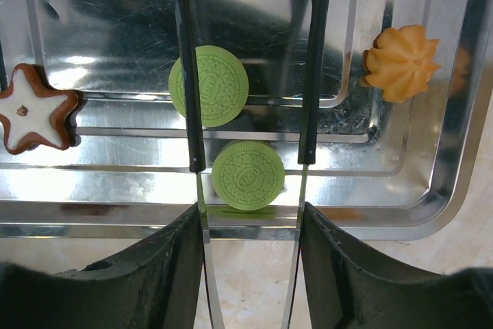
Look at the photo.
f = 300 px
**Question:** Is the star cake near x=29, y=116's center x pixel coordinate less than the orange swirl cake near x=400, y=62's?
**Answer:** yes

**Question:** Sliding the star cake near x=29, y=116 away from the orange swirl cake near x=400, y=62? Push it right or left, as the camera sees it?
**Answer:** left

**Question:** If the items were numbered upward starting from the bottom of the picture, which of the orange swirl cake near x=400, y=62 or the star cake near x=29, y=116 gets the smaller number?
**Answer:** the star cake

